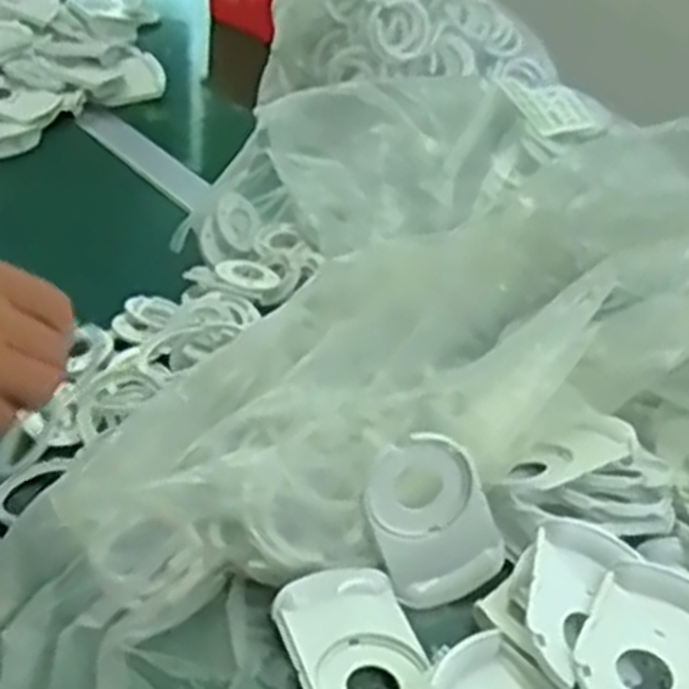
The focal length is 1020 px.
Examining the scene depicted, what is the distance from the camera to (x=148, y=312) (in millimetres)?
677

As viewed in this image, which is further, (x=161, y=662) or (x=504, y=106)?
(x=504, y=106)

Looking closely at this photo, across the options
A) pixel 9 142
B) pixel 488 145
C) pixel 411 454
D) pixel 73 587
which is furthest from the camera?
pixel 9 142

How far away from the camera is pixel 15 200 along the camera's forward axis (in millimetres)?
932

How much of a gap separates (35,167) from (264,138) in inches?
12.66

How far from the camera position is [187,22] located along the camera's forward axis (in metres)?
1.344

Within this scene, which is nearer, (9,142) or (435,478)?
(435,478)

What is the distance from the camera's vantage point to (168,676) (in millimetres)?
428

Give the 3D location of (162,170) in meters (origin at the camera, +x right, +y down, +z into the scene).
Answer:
(-0.210, -0.201, 1.176)

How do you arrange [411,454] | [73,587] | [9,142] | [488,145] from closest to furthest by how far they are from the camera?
[73,587], [411,454], [488,145], [9,142]

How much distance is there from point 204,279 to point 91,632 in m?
0.327

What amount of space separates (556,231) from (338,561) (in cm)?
26.9

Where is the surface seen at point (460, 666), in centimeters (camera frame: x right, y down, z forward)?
(4.9, 13.7, 43.0)

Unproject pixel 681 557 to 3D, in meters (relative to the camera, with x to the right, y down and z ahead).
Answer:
(0.170, 0.108, 0.512)

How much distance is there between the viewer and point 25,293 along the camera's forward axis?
1.509 ft

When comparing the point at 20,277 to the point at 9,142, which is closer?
the point at 20,277

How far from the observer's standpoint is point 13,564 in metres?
0.429

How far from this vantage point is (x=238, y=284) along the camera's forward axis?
697 mm

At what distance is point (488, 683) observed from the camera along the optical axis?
0.428m

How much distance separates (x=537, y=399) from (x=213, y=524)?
17.2cm

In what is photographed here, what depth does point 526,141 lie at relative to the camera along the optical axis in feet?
2.268

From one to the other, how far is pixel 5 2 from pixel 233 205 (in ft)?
1.792

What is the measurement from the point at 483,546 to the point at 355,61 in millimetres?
510
